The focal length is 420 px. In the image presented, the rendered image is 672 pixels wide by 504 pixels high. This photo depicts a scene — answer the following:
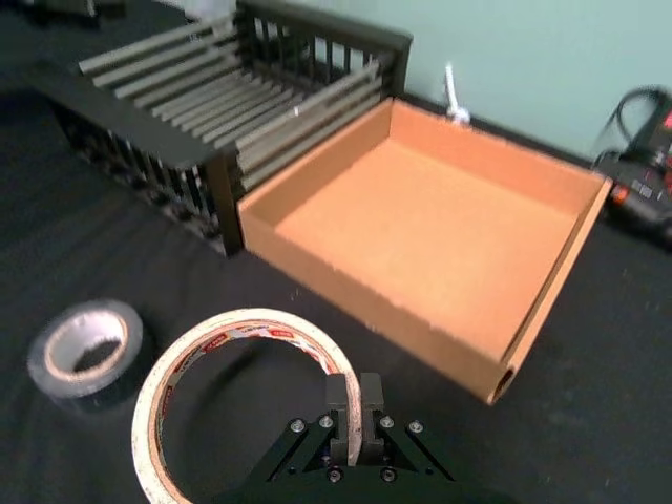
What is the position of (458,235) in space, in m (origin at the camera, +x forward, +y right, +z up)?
(0.320, 0.093, 0.017)

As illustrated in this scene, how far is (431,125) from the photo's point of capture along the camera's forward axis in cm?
37.6

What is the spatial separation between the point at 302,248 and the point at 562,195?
0.223 m

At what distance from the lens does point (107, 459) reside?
0.685 ft

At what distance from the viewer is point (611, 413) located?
22.7 cm

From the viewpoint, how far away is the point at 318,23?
397mm

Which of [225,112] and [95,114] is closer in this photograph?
[95,114]

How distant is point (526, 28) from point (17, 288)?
1.542 ft

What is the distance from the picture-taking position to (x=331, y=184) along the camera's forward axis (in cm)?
36.1

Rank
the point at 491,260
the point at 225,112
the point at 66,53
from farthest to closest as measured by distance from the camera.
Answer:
1. the point at 66,53
2. the point at 225,112
3. the point at 491,260

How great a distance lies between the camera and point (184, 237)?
0.317 metres

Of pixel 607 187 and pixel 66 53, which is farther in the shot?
pixel 66 53

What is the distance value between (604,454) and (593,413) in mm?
22

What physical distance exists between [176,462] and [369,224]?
206 millimetres

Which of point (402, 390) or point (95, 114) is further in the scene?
point (95, 114)

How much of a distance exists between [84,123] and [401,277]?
30.5 cm

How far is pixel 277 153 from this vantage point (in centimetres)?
30.3

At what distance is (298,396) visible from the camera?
0.763 feet

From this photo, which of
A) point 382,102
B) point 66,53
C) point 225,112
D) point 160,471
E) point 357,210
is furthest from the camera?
point 66,53

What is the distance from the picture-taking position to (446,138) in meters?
0.373

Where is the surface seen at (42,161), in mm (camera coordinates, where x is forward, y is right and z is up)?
(386, -279, 91)

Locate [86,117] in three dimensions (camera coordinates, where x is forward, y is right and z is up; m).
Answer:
(0.271, -0.167, 0.094)

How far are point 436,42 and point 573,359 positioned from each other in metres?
0.355
